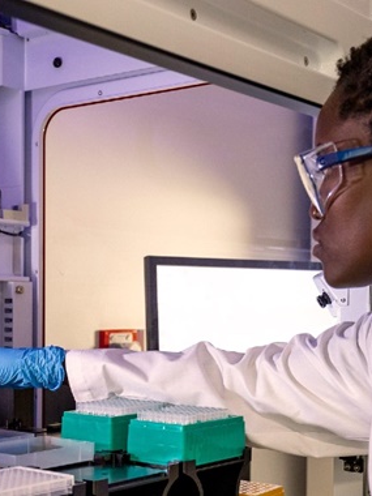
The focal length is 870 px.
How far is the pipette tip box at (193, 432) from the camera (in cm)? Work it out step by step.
Edge pixels: (127, 435), (245, 435)
True size ~ 20.4 cm
Apparent size = 245 - 127 = 118 px
Depth = focal length * true size / apparent size = 870 * 20.4 / 118 = 150.4 cm
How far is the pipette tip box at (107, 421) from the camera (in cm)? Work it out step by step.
Edge pixels: (60, 435), (165, 404)
True size ~ 19.8 cm
Apparent size = sqrt((165 - 60)**2 + (435 - 404)**2) = 109 px
Depth = focal length * true size / apparent size = 870 * 19.8 / 109 = 158.0 cm
